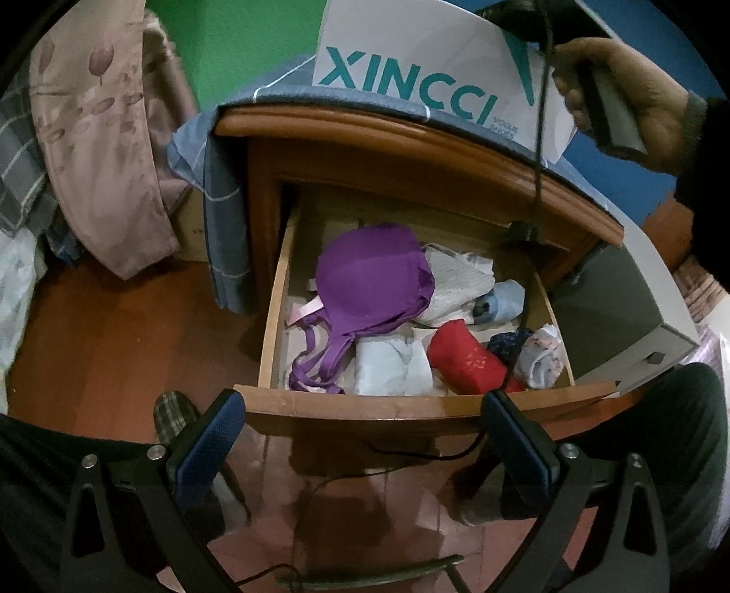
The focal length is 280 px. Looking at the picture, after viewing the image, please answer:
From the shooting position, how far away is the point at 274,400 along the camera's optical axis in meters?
0.148

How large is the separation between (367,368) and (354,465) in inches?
11.90

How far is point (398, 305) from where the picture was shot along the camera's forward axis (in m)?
0.263

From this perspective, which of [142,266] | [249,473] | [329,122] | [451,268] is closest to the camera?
[329,122]

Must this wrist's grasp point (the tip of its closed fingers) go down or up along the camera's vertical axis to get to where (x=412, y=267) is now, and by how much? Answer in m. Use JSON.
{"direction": "up", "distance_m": 0.076}

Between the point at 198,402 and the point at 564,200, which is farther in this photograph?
the point at 198,402

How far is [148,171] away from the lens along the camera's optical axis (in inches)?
14.85

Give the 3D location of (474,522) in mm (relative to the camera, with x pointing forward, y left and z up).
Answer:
(411, -223, -425)

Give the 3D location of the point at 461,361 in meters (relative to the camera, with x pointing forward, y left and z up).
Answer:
(0.289, -0.108, -0.056)

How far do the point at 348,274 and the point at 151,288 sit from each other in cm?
56.7

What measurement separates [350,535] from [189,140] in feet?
2.588

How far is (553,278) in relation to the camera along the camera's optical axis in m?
0.350

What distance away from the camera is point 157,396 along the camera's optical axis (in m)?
0.426

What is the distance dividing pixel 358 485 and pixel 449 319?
34.8cm

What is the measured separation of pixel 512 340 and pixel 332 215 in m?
0.299

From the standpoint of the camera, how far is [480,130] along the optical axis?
0.178 m

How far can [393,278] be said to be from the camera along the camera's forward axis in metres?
0.264

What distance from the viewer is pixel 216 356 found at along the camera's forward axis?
1.660 ft

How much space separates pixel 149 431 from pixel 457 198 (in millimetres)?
615

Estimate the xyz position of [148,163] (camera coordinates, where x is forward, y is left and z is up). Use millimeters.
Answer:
(369, 416, 286)

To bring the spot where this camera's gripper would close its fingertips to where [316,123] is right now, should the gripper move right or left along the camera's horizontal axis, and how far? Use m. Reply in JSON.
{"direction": "left", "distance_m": 0.031}

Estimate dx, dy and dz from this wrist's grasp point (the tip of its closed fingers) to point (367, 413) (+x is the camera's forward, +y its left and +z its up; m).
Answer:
(0.026, -0.003, -0.025)

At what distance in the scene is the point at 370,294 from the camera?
269 millimetres

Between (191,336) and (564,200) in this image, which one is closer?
(564,200)

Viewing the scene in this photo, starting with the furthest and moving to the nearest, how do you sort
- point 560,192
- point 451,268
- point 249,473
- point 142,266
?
point 142,266
point 249,473
point 451,268
point 560,192

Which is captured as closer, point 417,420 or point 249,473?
point 417,420

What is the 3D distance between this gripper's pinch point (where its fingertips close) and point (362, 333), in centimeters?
14.3
